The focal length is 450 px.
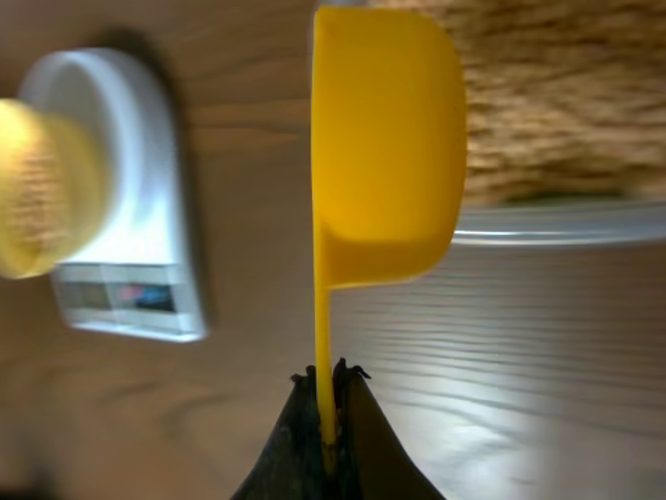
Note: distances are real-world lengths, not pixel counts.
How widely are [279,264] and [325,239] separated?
0.209 m

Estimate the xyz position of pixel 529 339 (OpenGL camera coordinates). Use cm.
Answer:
(10.1, -4.6, -23.5)

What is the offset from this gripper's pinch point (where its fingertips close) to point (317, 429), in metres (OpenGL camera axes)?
(0.001, 0.007, 0.025)

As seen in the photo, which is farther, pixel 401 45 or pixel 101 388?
pixel 101 388

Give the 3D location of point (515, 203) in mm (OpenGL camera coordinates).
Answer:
(71, 18, -177)

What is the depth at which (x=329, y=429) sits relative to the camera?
2.94 inches

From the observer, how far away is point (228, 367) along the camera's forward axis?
1.109 ft

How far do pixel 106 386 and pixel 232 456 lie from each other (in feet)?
0.502

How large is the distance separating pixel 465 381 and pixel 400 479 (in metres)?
0.214

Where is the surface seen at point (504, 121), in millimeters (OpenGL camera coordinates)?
(66, 50, -177)

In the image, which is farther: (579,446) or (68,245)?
(68,245)

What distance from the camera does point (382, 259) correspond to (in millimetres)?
97

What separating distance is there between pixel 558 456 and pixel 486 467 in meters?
0.040

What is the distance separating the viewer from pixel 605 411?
0.738 ft

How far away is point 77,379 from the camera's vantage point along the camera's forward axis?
1.437ft

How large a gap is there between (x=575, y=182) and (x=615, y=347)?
3.75 inches

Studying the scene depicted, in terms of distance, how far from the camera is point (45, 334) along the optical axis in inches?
17.72

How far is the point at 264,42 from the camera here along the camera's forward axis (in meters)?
0.274

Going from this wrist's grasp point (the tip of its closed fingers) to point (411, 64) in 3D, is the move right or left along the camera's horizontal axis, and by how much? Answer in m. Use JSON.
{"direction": "right", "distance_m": 0.020}

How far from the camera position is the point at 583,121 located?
0.552 feet

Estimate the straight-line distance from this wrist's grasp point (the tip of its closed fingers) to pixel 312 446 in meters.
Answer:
0.029

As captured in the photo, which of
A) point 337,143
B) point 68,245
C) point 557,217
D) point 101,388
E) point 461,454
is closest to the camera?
point 337,143

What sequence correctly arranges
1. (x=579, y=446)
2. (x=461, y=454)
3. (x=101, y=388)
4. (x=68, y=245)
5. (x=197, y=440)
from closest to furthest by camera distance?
(x=579, y=446)
(x=461, y=454)
(x=68, y=245)
(x=197, y=440)
(x=101, y=388)

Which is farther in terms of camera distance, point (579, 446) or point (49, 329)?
point (49, 329)

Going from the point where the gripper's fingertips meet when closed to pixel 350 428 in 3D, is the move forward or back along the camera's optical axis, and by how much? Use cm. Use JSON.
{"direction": "back", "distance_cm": 2.6}

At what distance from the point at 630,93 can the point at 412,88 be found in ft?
0.373

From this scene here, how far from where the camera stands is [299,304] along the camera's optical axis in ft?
0.975
